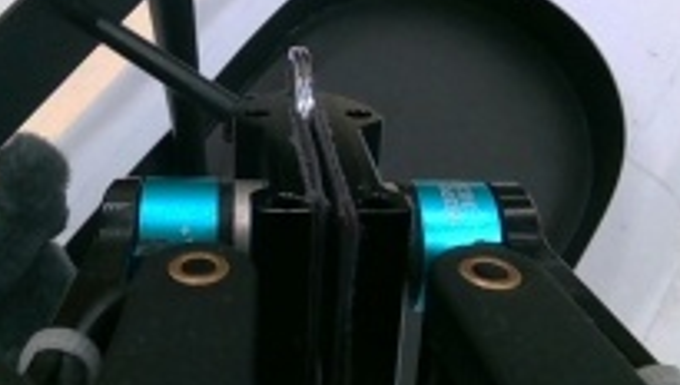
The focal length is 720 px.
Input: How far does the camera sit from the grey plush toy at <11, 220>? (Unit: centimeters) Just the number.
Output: 14.9
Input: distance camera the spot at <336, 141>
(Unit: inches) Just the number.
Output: 3.8
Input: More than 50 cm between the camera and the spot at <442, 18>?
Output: no
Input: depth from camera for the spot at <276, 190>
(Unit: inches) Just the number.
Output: 3.4
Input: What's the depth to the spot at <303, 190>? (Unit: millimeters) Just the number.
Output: 87
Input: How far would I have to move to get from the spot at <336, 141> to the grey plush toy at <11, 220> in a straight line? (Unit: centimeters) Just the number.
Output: 8.8
